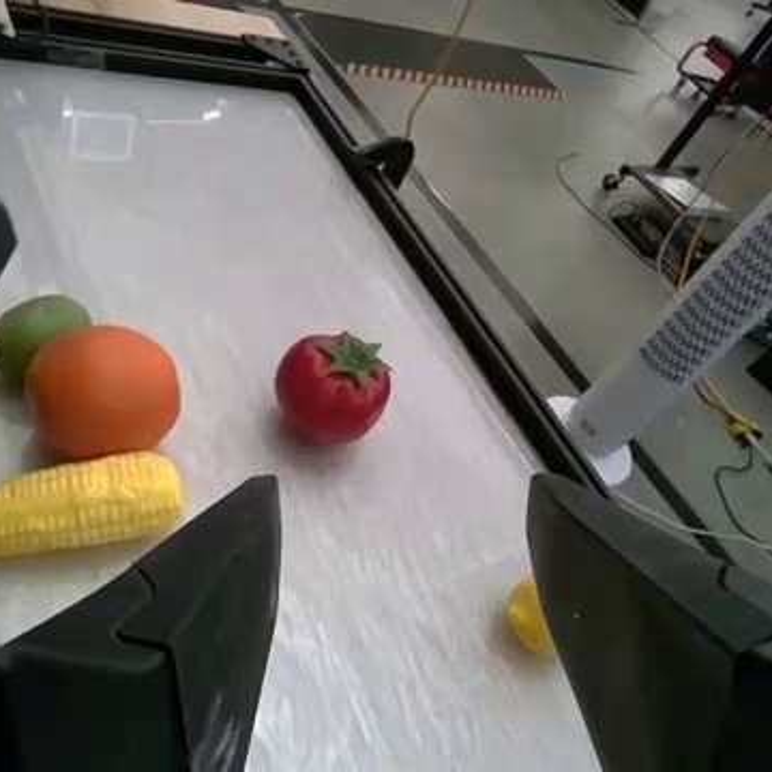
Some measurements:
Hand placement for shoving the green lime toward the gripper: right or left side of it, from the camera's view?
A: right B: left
B
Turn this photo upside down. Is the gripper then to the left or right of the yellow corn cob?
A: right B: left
B
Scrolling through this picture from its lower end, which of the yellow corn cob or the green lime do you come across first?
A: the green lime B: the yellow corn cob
B
